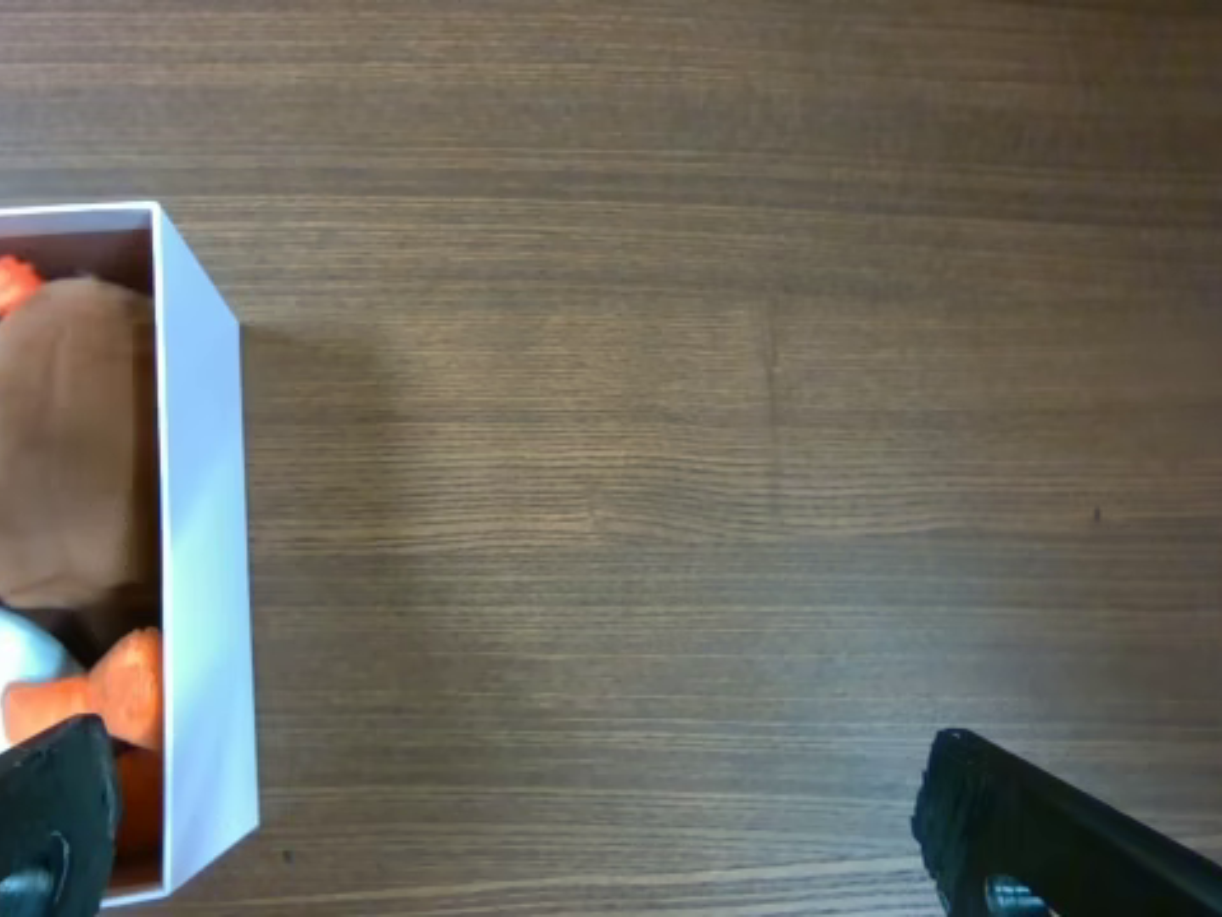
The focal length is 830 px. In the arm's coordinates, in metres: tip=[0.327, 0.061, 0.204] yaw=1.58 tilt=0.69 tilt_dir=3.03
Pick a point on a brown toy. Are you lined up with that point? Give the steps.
Brown toy: pixel (62, 497)
Spot straight below the gripper: (477, 701)
Offset right in the picture ~ -0.120 m
Offset up in the picture ~ 0.057 m
Picture right, in the arm's axes = (cos(yaw), sin(yaw)) = (cos(1.58), sin(1.58)) = (-0.009, 1.000)
Picture up, in the arm's axes = (-sin(yaw), cos(yaw)) = (-1.000, -0.009)
Move = offset right * picture right + offset up * picture up = -0.120 * (-0.009, 1.000) + 0.057 * (-1.000, -0.009) = (-0.056, -0.121) m
New position = tip + move = (0.327, 0.061) + (-0.056, -0.121) = (0.271, -0.060) m
Distance to move = sqrt((-0.056)**2 + (-0.121)**2) = 0.133 m
Lined up (within 0.02 m)? 0.133 >= 0.02, so no
